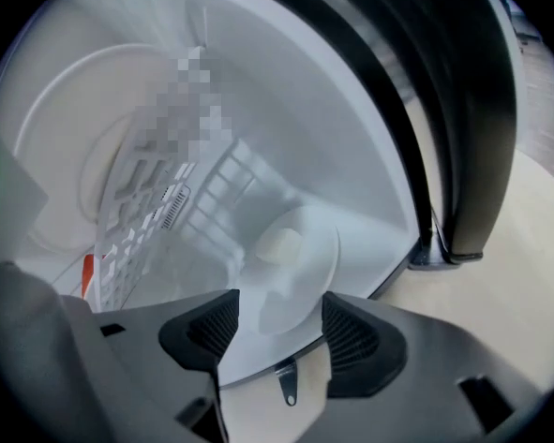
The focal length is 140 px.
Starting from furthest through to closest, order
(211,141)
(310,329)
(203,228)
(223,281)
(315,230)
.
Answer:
(223,281), (203,228), (211,141), (315,230), (310,329)

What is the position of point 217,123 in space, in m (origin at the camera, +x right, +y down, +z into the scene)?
(-0.092, -0.152, 0.186)

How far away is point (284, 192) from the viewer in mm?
257

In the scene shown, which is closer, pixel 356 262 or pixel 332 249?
pixel 356 262

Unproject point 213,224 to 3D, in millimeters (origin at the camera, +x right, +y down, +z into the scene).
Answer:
(-117, 5, 250)

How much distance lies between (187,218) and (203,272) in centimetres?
12.2

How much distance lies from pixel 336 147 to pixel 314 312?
0.131 m

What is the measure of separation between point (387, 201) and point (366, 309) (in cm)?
6.4

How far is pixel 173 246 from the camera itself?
0.805ft

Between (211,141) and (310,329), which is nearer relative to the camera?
(310,329)

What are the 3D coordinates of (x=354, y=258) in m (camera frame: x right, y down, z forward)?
(0.065, 0.030, 0.107)

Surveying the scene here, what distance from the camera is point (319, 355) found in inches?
4.65

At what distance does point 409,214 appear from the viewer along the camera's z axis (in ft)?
0.223

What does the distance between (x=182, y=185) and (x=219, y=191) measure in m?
0.063

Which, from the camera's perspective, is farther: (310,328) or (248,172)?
(248,172)

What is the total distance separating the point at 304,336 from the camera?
100mm

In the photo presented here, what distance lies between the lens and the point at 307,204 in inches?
8.11

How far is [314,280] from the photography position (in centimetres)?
12.4

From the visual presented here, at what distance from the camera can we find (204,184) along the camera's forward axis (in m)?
0.224

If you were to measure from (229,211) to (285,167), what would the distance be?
0.129 metres

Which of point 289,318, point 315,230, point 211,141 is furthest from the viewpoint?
point 211,141

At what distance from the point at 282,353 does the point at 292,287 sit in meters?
0.067

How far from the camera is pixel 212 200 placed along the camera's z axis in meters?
0.235
